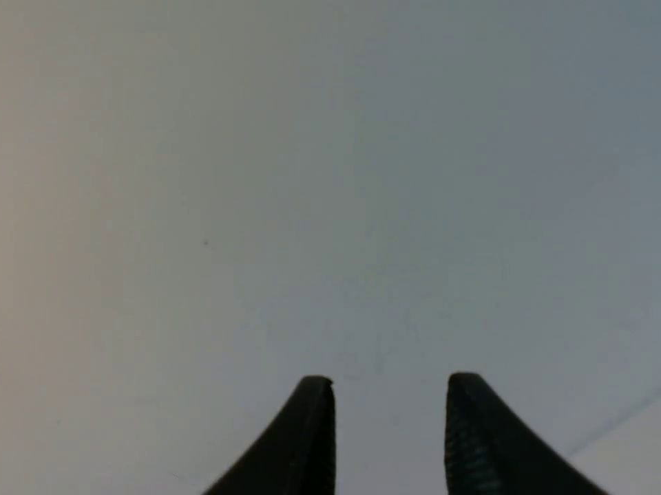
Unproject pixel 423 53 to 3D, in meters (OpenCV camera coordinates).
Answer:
(0.076, -0.158, 0.510)

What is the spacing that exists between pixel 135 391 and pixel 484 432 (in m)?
0.60

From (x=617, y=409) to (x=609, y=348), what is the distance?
6.1cm

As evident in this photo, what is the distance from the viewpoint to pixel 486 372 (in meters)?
0.57

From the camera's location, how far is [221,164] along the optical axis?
1.847ft

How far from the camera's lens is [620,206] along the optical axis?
1.680 feet

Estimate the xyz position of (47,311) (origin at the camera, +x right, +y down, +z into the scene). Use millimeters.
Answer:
(-274, 62, 626)

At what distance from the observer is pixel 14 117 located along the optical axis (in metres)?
0.59

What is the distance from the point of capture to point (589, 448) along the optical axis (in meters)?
0.57

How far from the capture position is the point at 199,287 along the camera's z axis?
0.60m

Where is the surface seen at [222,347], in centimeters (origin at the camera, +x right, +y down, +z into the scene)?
(-10.4, 9.7, 60.9)

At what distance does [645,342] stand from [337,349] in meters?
0.28

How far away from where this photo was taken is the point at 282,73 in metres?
0.54

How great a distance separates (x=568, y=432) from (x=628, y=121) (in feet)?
0.95

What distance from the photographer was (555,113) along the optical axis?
1.654 ft

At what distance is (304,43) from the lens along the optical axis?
1.724 feet

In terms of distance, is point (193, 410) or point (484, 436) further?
point (193, 410)

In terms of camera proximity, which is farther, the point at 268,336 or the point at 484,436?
the point at 268,336

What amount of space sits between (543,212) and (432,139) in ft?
0.38

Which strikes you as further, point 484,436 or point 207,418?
point 207,418

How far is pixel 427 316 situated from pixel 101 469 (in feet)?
1.23
